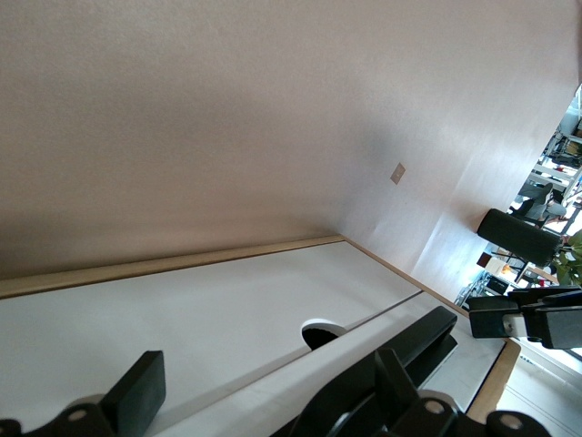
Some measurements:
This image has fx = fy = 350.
Prompt: Which is closer to where the photo was taken from, pixel (153, 326) or pixel (288, 250)?
Response: Pixel (153, 326).

Prompt: Which of these is closer to the viewer: pixel (35, 119) or pixel (99, 247)?
Response: Pixel (35, 119).

Prompt: Work out how far pixel (241, 226) is from the camera's viewpoint.
Response: Approx. 288 millimetres.

Prompt: Let me know the depth of pixel (208, 209).
Response: Approx. 254 millimetres.

Prompt: Give an estimate of the distance between pixel (35, 119) and pixel (378, 406).
Response: Approx. 198 millimetres.

